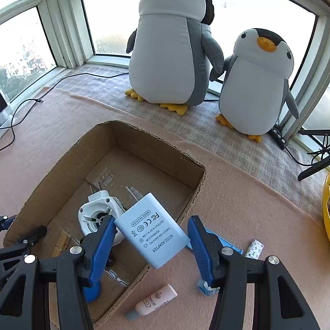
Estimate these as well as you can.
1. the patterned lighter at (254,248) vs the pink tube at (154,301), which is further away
patterned lighter
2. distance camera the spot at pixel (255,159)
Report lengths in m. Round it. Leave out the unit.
0.28
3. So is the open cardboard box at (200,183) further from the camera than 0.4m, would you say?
Nope.
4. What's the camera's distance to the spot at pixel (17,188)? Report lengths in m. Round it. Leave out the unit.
0.23
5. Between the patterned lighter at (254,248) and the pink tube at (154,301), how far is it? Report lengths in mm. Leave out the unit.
151
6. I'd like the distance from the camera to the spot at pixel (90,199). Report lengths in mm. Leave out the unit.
188
